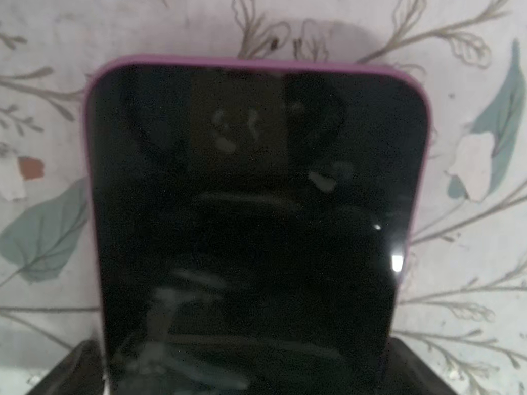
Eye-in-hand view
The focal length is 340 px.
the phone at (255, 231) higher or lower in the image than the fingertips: Higher.
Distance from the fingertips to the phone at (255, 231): 0.04m.
